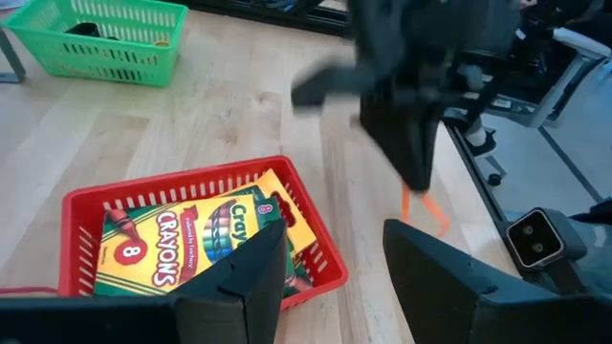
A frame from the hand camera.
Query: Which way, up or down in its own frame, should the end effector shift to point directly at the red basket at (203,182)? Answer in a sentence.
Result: It's down.
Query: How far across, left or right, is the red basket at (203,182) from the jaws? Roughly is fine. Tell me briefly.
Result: Should be 0.09 m to the left.
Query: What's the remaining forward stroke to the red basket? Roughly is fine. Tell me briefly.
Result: 0.12 m from the fingertips.
